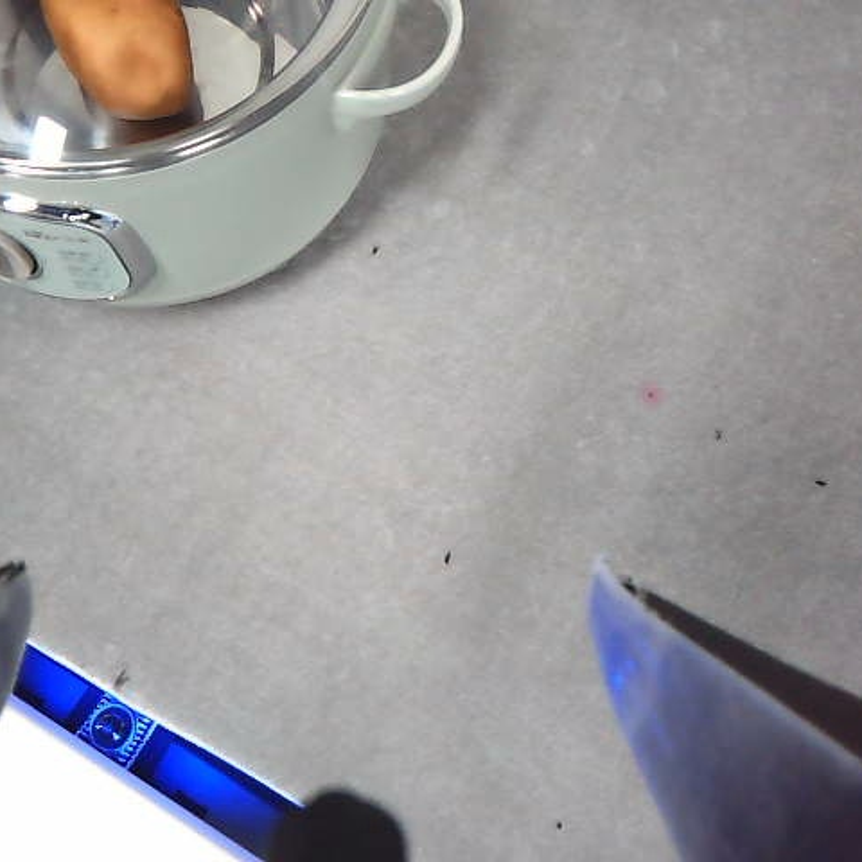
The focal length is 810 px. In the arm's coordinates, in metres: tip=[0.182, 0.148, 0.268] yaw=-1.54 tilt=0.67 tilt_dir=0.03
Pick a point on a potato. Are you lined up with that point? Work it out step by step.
Potato: at (119, 51)
Going straight down, the gripper lands at: (320, 647)
Offset right in the image: about -0.086 m
Offset up in the image: about 0.233 m
Image right, in the arm's axes = (cos(yaw), sin(yaw)) = (cos(-1.54), sin(-1.54)) = (0.031, -1.000)
Image up, in the arm's axes = (-sin(yaw), cos(yaw)) = (1.000, 0.031)
Move = offset right * image right + offset up * image up = -0.086 * (0.031, -1.000) + 0.233 * (1.000, 0.031) = (0.230, 0.093) m
New position = tip + move = (0.182, 0.148) + (0.230, 0.093) = (0.412, 0.241) m
Distance to move = sqrt(0.230^2 + 0.093^2) = 0.248 m
Lined up (within 0.02 m)? 0.248 >= 0.02, so no
